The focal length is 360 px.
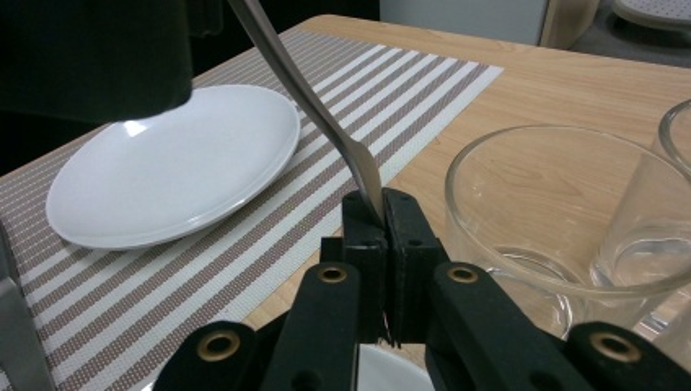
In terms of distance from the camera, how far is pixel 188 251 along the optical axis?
0.754ft

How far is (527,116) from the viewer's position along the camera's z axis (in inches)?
10.90

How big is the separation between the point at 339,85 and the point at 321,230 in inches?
7.42

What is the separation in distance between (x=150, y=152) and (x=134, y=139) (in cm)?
3.3

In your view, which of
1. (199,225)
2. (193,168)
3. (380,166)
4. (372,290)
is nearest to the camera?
(372,290)

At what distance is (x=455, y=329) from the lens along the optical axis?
0.200ft

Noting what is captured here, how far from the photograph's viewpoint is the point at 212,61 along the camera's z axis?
4.785 ft

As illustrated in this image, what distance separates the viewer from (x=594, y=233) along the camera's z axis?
0.161m

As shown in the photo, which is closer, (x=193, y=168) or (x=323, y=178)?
(x=323, y=178)

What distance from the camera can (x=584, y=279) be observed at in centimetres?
17.0

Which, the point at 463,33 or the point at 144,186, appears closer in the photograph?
the point at 144,186

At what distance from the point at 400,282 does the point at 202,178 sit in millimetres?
236

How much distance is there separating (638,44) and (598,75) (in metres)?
1.600

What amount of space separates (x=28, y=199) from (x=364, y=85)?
0.314 meters

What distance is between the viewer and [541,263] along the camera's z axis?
0.177m

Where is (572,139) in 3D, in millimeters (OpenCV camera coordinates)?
(86, -21, 133)

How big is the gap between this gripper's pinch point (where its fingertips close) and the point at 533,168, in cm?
7.8

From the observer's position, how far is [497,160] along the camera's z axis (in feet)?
0.463

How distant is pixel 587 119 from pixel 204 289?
11.52 inches

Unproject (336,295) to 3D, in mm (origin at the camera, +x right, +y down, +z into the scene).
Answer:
(-1, 19, 65)

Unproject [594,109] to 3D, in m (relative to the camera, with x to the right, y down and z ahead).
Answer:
(0.192, -0.066, 0.271)

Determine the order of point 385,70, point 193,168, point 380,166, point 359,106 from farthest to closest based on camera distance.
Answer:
1. point 385,70
2. point 359,106
3. point 193,168
4. point 380,166

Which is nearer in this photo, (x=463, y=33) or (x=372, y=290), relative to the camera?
(x=372, y=290)

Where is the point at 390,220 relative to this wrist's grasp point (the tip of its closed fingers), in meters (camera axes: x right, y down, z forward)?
(0.003, 0.000, -0.021)

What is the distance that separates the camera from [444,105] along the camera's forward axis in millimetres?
305

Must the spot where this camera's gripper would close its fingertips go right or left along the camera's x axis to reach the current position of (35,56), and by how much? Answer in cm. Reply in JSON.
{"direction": "left", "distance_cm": 4.6}

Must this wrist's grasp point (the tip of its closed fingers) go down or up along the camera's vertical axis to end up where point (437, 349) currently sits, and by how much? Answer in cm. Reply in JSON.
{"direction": "down", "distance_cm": 2.5}
